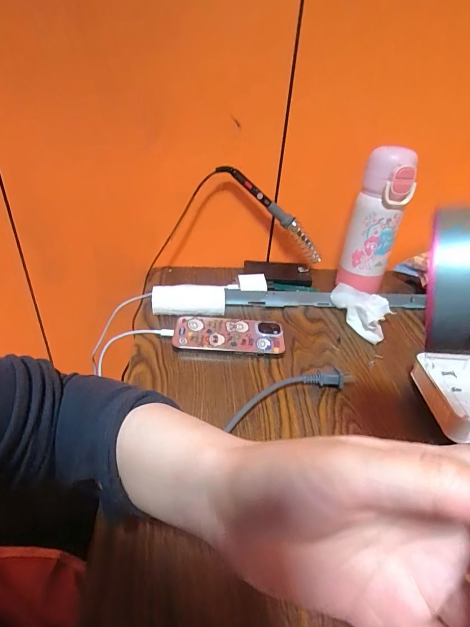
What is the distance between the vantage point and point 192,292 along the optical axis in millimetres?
529

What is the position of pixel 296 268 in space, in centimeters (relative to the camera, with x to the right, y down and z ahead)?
(10.7, -7.8, 64.2)

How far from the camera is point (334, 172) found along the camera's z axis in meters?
0.818

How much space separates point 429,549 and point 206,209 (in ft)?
1.749

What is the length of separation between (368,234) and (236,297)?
0.695 ft

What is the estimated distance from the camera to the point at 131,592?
24.4 centimetres

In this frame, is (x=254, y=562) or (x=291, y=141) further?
(x=291, y=141)

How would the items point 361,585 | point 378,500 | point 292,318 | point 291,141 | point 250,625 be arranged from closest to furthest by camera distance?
point 378,500
point 361,585
point 250,625
point 292,318
point 291,141

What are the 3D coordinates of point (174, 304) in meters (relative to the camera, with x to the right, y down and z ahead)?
(-0.085, -0.013, 0.513)

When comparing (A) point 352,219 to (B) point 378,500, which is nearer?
(B) point 378,500

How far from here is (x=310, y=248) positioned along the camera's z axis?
0.611 meters

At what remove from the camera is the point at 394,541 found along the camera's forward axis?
12.5cm

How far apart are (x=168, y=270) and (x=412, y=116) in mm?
562

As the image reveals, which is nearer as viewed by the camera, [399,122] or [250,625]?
[250,625]

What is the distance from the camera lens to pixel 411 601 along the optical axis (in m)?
0.120

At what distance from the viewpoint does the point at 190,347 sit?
451 millimetres

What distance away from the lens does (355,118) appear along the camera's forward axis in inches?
27.77

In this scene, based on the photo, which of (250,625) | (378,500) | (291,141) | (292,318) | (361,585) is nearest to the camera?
(378,500)

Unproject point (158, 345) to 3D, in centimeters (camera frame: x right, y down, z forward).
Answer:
(-9.9, 4.2, 46.7)

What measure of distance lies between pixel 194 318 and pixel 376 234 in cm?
28.2

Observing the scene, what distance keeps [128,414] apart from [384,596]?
0.153 meters

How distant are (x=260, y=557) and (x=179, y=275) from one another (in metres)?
0.568

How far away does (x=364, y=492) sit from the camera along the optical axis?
0.330 ft
